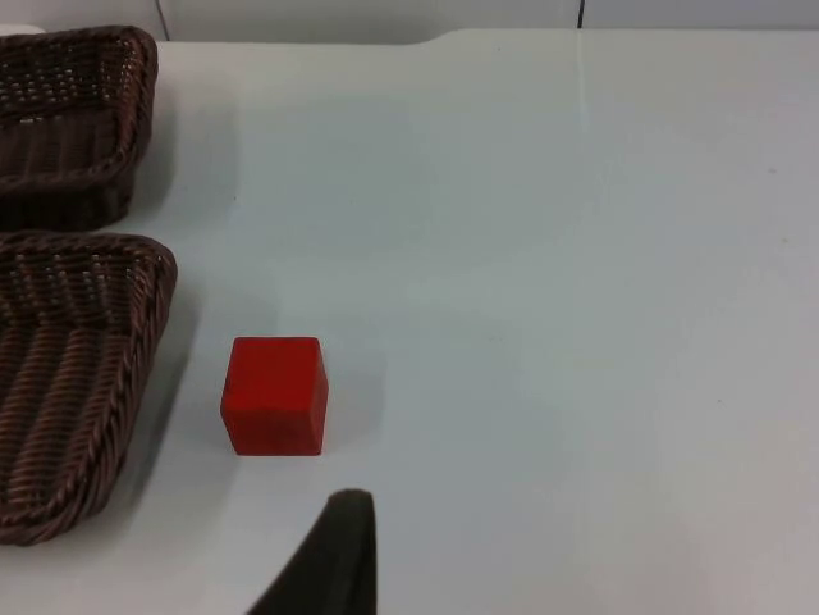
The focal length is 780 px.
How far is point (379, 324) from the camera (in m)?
0.51
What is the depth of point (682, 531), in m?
0.41
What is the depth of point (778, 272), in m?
0.52
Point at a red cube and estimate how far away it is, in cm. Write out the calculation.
Location: (274, 397)
Endpoints: (274, 338), (274, 454)
Apparent size = 454 − 338 = 116 px
Real size ≈ 6.6 cm
Depth = focal length × real size / apparent size = 780 × 6.6 / 116 = 44.4 cm
